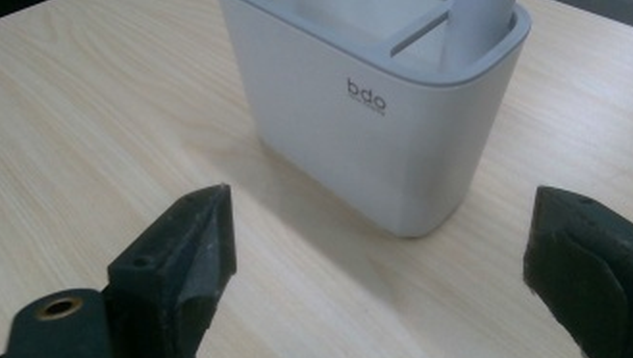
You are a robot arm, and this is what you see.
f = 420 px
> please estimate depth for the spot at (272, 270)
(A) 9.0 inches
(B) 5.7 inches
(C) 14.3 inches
A
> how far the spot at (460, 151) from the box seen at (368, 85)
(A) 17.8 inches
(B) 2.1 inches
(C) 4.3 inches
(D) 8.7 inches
B
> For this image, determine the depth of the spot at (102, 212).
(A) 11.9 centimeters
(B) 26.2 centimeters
B
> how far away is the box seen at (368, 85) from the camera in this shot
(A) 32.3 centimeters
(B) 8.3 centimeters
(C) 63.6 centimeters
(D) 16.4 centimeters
D
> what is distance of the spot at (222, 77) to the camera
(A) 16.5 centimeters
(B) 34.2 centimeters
B
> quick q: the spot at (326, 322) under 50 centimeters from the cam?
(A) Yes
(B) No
A
